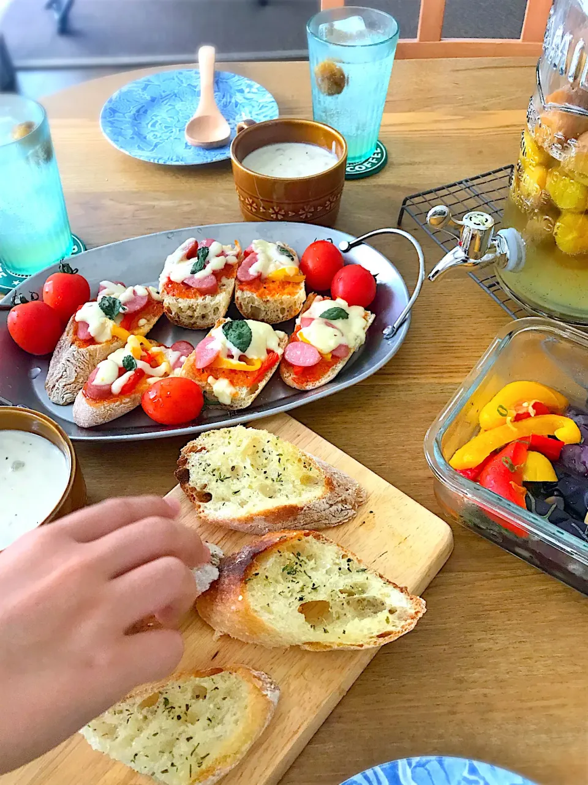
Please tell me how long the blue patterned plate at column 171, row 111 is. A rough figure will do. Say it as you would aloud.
Seventeen centimetres
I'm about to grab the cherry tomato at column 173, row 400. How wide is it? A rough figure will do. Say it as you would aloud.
Three centimetres
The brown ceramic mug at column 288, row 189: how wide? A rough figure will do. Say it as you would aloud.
Nine centimetres
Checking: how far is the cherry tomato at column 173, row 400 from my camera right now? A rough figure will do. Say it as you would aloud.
Sixty-four centimetres
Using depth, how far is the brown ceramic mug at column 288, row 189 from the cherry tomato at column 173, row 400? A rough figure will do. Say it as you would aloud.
Twenty-two centimetres
